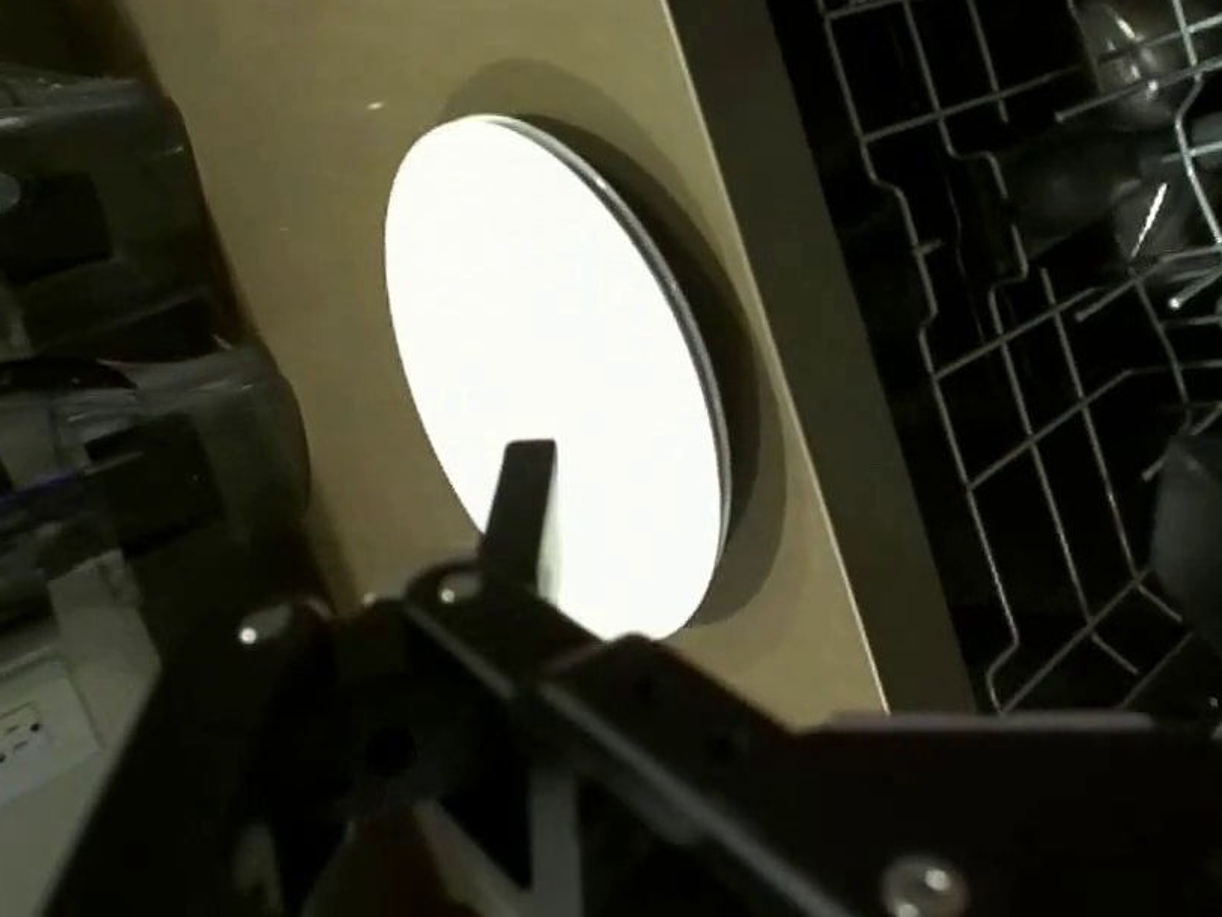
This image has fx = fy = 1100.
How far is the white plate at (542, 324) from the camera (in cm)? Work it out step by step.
Actual size ≈ 19.4 cm
Opposite edges: (441, 127), (678, 626)
Size in pixels = sqrt((678 - 441)^2 + (626 - 127)^2) = 552 px
Distance = focal length * actual size / size in pixels = 1100 * 19.4 / 552 = 38.7 cm
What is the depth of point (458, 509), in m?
0.57
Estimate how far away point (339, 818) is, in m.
0.11
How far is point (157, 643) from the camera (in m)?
0.81
